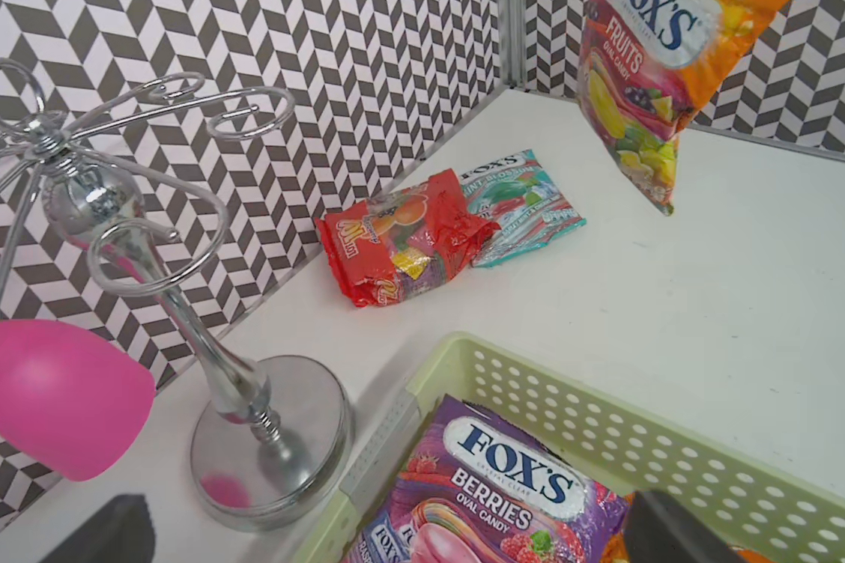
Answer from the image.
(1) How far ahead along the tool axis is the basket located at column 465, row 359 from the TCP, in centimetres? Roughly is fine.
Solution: 25
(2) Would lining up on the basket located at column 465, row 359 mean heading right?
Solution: Yep
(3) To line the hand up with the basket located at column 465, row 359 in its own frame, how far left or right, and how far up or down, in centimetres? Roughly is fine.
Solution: 8 to the right, then 19 down
